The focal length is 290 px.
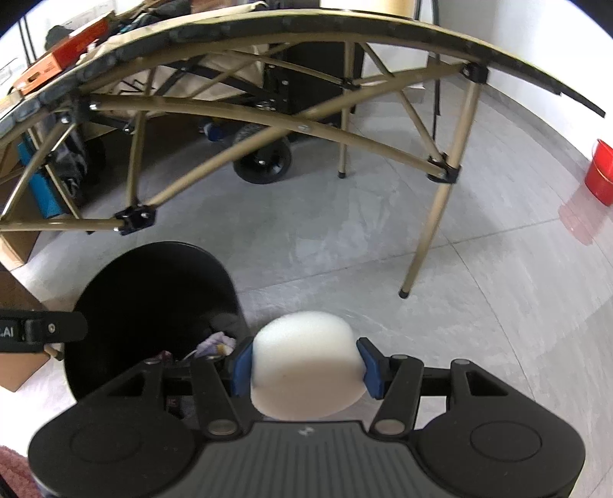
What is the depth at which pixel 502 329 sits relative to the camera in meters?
0.527

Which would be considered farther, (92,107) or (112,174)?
(112,174)

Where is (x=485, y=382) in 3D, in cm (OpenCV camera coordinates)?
(5.6, 3.3, 7.3)

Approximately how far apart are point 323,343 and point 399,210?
697 mm

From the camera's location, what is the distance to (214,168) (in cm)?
26.7

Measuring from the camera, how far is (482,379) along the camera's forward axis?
0.074 m

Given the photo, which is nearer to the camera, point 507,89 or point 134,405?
point 134,405

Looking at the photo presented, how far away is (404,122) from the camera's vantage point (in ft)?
3.552

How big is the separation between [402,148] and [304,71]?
557 millimetres

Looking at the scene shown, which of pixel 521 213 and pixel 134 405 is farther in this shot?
pixel 521 213

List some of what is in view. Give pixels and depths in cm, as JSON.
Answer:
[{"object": "white foam block", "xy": [306, 363], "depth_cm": 11.0}, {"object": "black bin", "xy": [115, 276], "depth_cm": 29.9}]

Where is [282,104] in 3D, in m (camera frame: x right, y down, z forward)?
(-0.066, -0.441, 0.633)

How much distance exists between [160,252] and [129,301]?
0.092m

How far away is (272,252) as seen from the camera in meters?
0.650

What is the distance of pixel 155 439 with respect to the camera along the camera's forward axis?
0.047 metres

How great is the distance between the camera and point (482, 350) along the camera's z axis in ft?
1.647

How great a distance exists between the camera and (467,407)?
2.29 inches

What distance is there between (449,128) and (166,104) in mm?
1319
